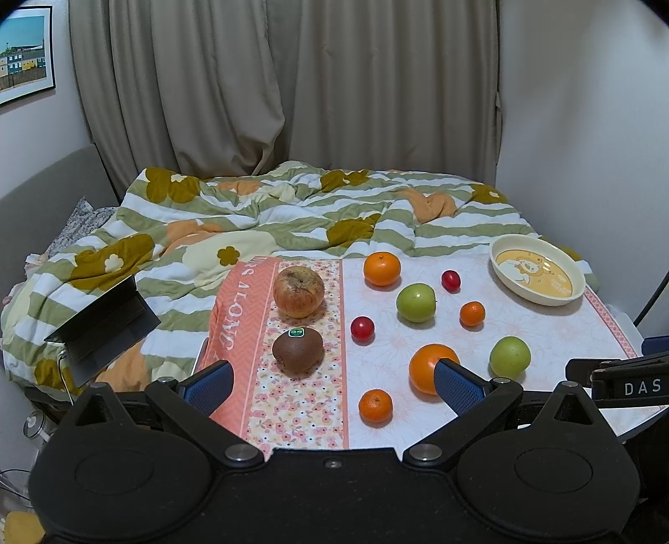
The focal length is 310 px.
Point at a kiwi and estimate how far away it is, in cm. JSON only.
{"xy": [297, 350], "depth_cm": 35.1}
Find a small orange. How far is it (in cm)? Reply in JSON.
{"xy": [375, 405], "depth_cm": 30.1}
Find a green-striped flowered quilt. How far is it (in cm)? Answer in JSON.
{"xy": [293, 218], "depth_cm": 102.6}
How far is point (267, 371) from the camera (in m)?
0.368
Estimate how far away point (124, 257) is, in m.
0.865
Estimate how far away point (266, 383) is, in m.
0.353
